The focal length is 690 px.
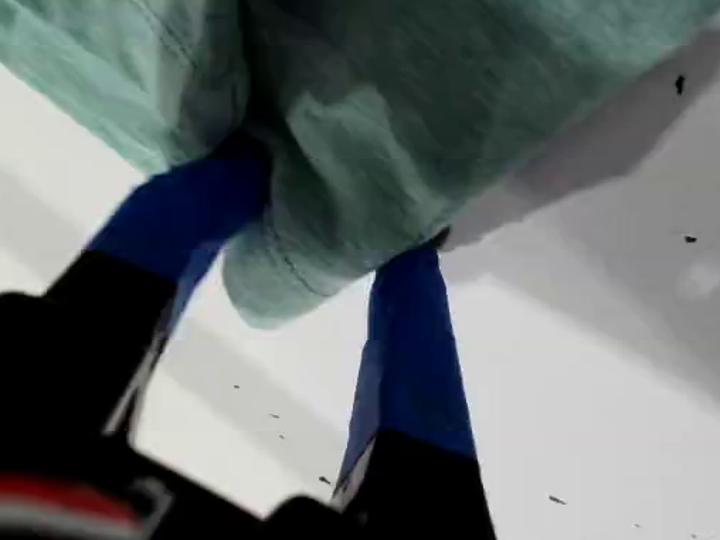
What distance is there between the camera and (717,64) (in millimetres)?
114

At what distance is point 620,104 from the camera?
4.94 inches

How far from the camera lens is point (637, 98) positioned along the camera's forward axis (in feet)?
0.41

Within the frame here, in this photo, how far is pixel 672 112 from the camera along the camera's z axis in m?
0.12

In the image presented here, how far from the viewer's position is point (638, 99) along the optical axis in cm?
12.3

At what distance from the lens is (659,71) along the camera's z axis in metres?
0.12
